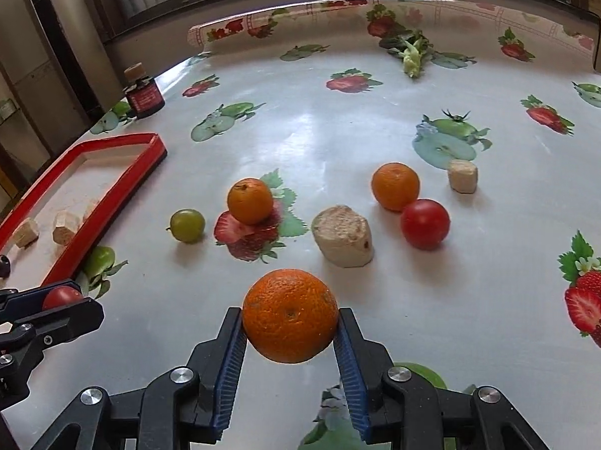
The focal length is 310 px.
Question: Does `assert z(the pale sugarcane chunk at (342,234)) <= z(the orange at (289,313))` pass, with z the distance along the camera's optical axis?
Answer: no

Question: Scanning this photo from bottom to top, which of the pale sugarcane chunk or the orange at (289,313) do you reach last?
Answer: the pale sugarcane chunk

Question: Rebuilding this photo as paper cutout layers, should the pale sugarcane chunk be placed in front of the orange at (289,313)?
Answer: no

Question: In OpenGL-style texture coordinates with v = 0 at the bottom of the image, which has the greater v, the pale sugarcane chunk or the orange at (289,313)?
Answer: the pale sugarcane chunk

